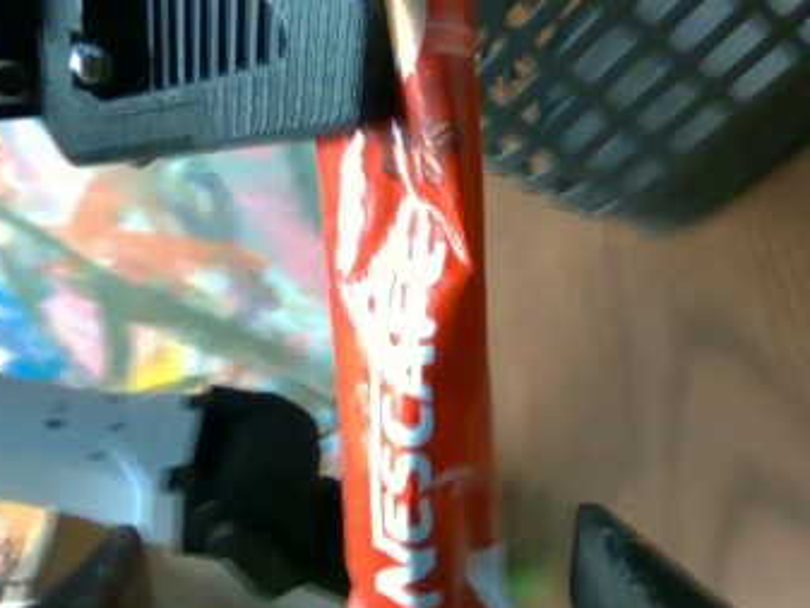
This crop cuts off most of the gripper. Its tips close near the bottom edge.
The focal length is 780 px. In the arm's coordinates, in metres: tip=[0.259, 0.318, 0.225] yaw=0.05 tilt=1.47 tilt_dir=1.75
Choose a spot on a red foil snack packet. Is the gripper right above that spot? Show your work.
Red foil snack packet: pixel (421, 577)
Spot straight below the gripper: below the picture
Offset right in the picture ~ 0.008 m
Offset up in the picture ~ -0.001 m
Picture right, in the arm's axes = (cos(yaw), sin(yaw)) = (cos(0.05), sin(0.05)) = (0.999, 0.050)
Picture up, in the arm's axes = (-sin(yaw), cos(yaw)) = (-0.050, 0.999)
Move = offset right * picture right + offset up * picture up = 0.008 * (0.999, 0.050) + (-0.001) * (-0.050, 0.999) = (0.008, -0.001) m
Target = tip + move = (0.259, 0.318) + (0.008, -0.001) = (0.267, 0.317) m
Distance to move = sqrt(0.008**2 + (-0.001)**2) = 0.008 m
Lined up (within 0.02 m)? 0.008 < 0.02, so yes
